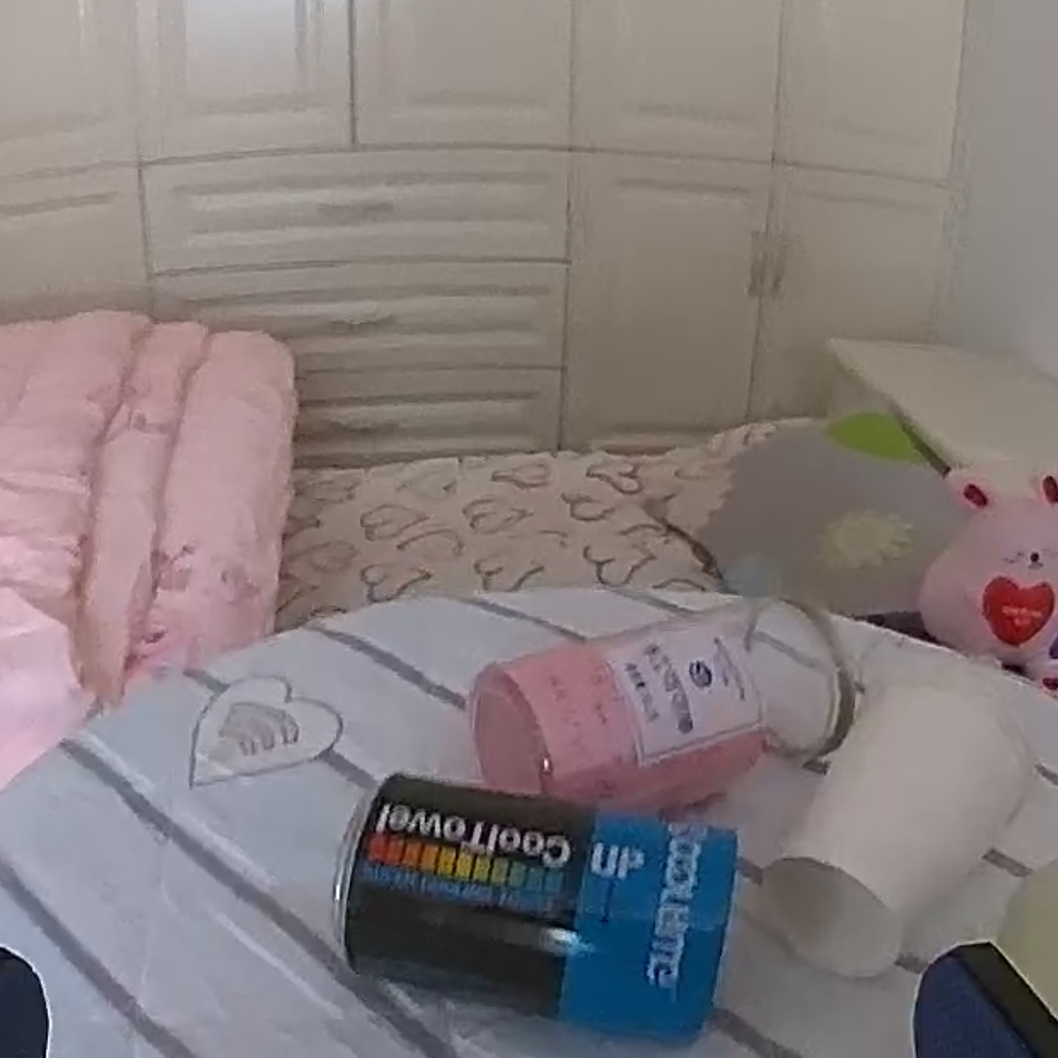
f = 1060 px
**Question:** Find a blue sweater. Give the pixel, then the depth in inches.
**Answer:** The camera can't see the blue sweater from here.

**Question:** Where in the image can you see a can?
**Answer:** [550, 903]

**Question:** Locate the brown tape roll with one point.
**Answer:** I'd need a view that shows the brown tape roll, and this one doesn't.

